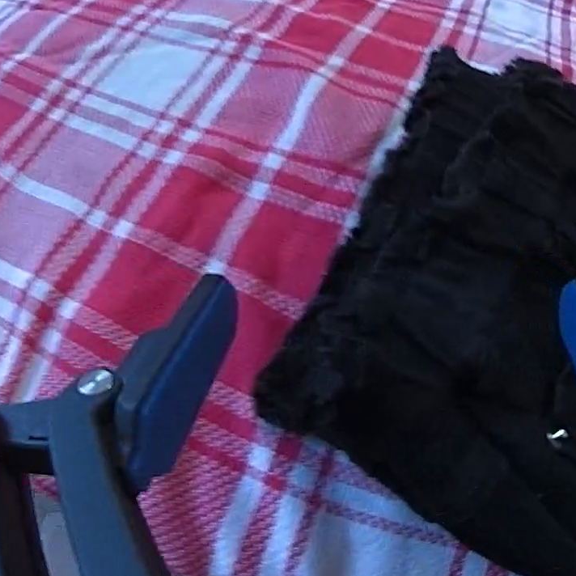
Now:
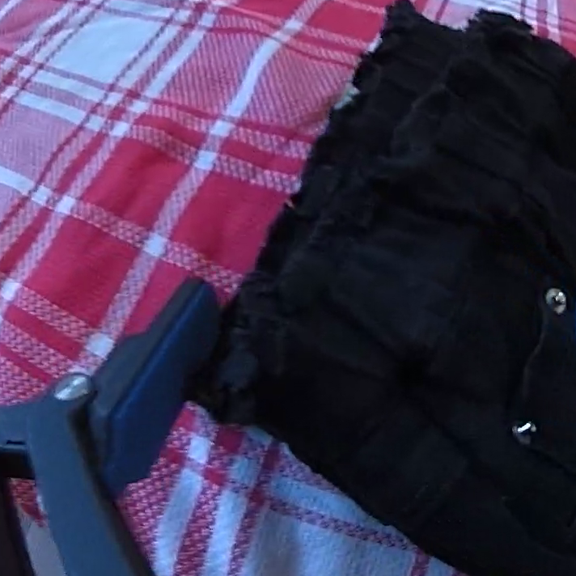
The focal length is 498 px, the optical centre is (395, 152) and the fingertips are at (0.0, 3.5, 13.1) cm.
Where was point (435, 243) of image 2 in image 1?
[480, 274]
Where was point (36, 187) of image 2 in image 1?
[90, 210]
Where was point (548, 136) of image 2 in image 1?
out of view
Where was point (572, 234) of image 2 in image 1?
out of view
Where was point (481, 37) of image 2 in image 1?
[520, 87]
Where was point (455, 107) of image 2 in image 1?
[497, 152]
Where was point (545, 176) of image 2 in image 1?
[574, 214]
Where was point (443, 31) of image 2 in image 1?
[484, 78]
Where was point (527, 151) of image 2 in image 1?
[559, 192]
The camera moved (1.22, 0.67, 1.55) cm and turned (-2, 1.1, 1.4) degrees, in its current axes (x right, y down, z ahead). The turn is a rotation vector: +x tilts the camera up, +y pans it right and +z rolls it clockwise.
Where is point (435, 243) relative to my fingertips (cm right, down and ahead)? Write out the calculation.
Match in image 1: (480, 274)
Lens distortion: too large to triangulate
Depth: about 11.8 cm
Right of the camera = (x - centre x) * depth / focal length = (435 - 395) * 11.8 / 498 = 0.9 cm
Down from the camera = (y - centre y) * depth / focal length = (243 - 152) * 11.8 / 498 = 2.2 cm
Offset = (right, down, depth) - fingertips = (0.9, 2.2, 11.8) - (0.0, 3.5, 13.1) = (0.9, -1.3, -1.3) cm
Between the fingers? maybe
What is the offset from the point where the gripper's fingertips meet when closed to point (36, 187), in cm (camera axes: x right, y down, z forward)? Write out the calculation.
Match in image 1: (90, 210)
Lens distortion: too large to triangulate
Depth: about 14.7 cm
Right of the camera: about -13.1 cm
Down from the camera: about 1.3 cm
Offset = (right, down, depth) - fingertips = (-13.1, 1.3, 14.7) - (0.0, 3.5, 13.1) = (-13.1, -2.2, 1.6) cm
Between the fingers? no
